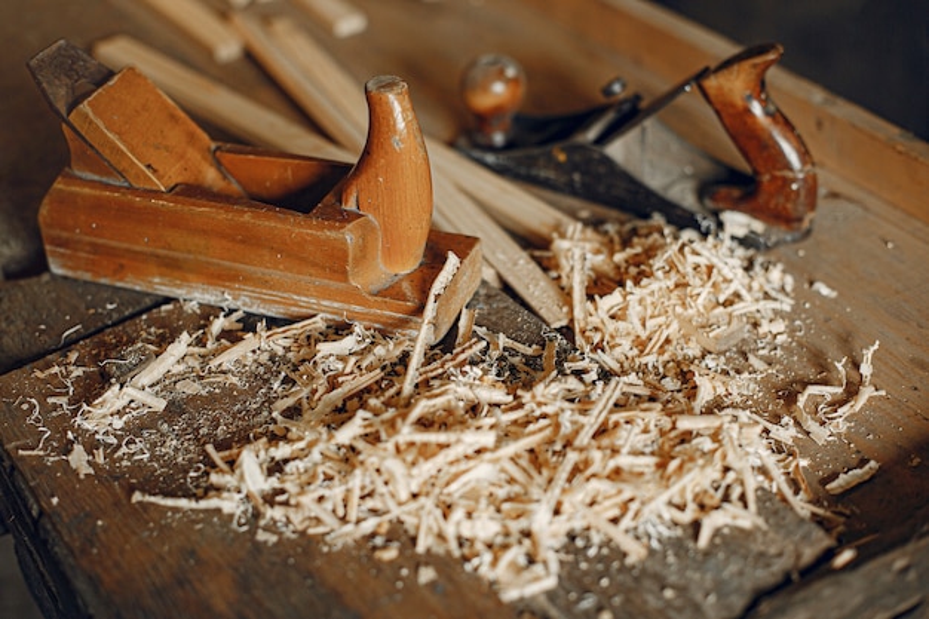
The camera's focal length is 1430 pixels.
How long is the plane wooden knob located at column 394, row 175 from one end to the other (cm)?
Tip to tip, the plane wooden knob located at column 394, row 175 measures about 9.7 centimeters.
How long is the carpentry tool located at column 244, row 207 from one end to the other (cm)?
Tip to tip, the carpentry tool located at column 244, row 207 measures about 21.8 centimeters.
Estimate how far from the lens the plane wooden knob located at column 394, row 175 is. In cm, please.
From where the picture was taken, the plane wooden knob located at column 394, row 175 is about 70.3 centimeters away.
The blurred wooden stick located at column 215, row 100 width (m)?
The estimated width of the blurred wooden stick located at column 215, row 100 is 0.024 meters.
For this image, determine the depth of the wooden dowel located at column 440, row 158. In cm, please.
The wooden dowel located at column 440, row 158 appears at a camera distance of 89.7 centimeters.
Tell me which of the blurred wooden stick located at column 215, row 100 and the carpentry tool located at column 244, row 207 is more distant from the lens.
Checking the blurred wooden stick located at column 215, row 100 against the carpentry tool located at column 244, row 207, the farther from the camera turns out to be the blurred wooden stick.
